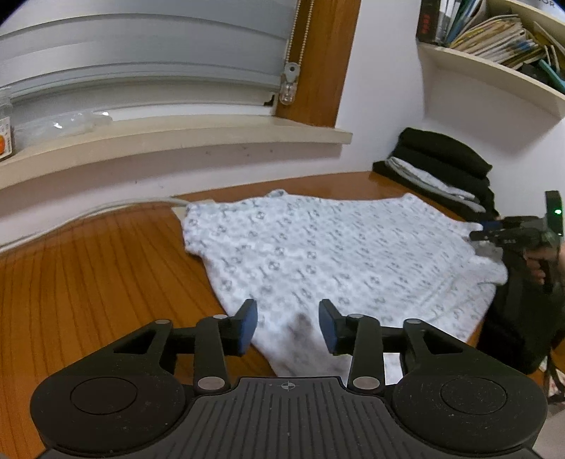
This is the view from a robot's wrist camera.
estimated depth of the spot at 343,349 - 9.7 centimeters.
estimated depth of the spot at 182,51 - 30.1 centimeters.
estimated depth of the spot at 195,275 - 23.7 centimeters.
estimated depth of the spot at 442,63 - 63.8 centimeters.
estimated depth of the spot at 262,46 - 38.3 centimeters.
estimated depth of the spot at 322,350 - 17.3 centimeters.
